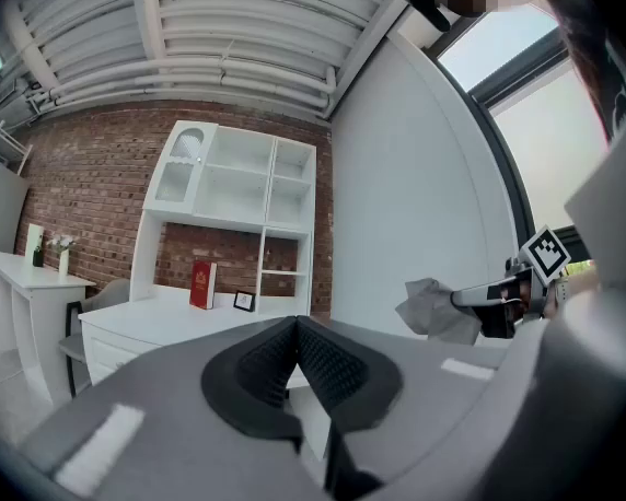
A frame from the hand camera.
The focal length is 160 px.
> From the camera, how far is the spot at pixel (x=243, y=190), in mm? Answer in a sentence.
It's roughly 1084 mm from the lens.
> Can you tell how far the shelf at (x=236, y=185) is from the camera, in mm? Tell me briefly.
Around 1029 mm.
> depth from camera for the spot at pixel (x=178, y=105)
Measure in mm. Tell me briefly.
952 mm or so.
> How much extra depth does the spot at pixel (x=274, y=204) have over the spot at pixel (x=343, y=358), in mm? Tell me briefly.
Close to 1092 mm.
